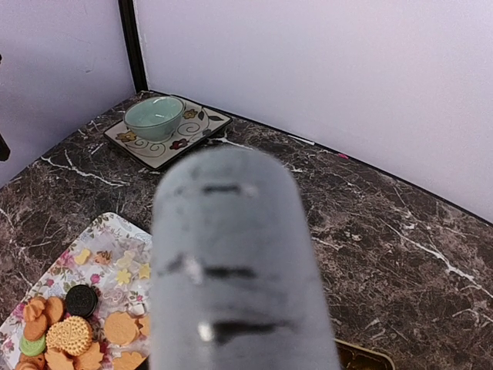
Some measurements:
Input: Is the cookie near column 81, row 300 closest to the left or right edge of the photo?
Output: left
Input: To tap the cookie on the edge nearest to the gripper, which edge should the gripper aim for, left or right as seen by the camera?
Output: right
